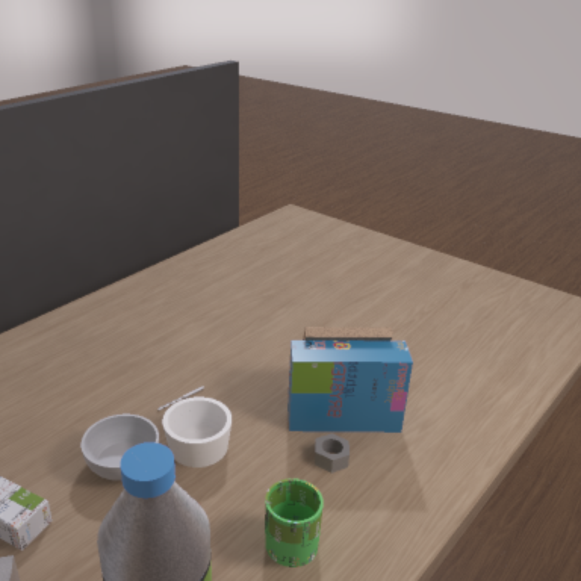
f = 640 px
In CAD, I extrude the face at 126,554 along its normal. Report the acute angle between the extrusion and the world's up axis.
around 61°
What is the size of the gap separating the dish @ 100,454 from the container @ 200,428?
around 0.6 cm
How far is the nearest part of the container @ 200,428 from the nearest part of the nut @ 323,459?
around 8.3 cm
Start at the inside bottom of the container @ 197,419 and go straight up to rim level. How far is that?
around 3.1 cm
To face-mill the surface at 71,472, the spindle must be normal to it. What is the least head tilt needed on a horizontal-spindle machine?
around 90°
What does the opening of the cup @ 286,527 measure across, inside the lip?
around 4.2 cm
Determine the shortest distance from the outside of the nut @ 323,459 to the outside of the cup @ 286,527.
around 6.9 cm
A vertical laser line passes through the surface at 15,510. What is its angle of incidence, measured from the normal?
around 0°
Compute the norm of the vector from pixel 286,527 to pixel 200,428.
around 18.2 cm
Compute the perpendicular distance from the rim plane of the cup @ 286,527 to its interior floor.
around 5.1 cm
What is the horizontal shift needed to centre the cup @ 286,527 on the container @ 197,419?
around 14.5 cm
